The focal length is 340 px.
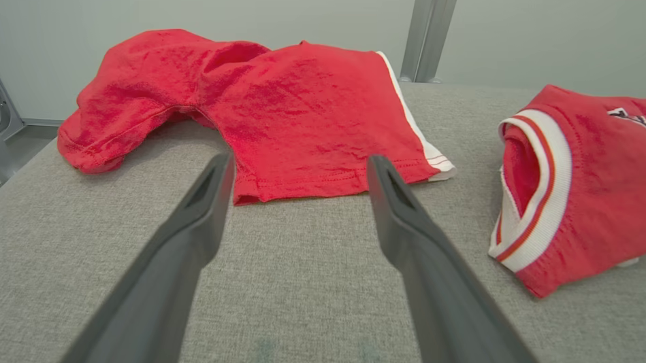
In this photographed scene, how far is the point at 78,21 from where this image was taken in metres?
0.626

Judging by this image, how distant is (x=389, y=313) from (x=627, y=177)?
0.148m

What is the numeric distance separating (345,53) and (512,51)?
54.1 cm

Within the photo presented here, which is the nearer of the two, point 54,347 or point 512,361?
point 512,361

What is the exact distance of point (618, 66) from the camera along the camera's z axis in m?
0.668

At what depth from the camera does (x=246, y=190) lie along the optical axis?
220mm

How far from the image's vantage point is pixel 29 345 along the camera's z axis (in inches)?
6.08

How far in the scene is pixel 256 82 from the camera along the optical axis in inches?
9.48

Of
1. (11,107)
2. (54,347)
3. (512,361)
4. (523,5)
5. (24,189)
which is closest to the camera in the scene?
(512,361)

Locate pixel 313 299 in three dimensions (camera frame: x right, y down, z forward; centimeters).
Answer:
(-0.5, 6.2, 18.3)

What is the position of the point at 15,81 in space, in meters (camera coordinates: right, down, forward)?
(-0.769, -0.246, 0.726)

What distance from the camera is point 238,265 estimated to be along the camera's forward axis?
0.635ft

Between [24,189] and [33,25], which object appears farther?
[33,25]

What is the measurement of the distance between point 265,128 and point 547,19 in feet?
2.107

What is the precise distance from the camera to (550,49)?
651 mm

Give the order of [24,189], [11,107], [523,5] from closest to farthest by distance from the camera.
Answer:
[24,189], [523,5], [11,107]

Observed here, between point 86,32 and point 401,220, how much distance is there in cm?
84.0

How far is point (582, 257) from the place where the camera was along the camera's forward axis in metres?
0.188

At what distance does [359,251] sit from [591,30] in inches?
28.10

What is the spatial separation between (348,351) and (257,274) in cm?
6.1

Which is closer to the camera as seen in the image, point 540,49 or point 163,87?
point 163,87

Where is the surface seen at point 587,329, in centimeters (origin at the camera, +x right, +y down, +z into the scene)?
(13.3, 7.4, 18.2)

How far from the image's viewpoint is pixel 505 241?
20.1 cm
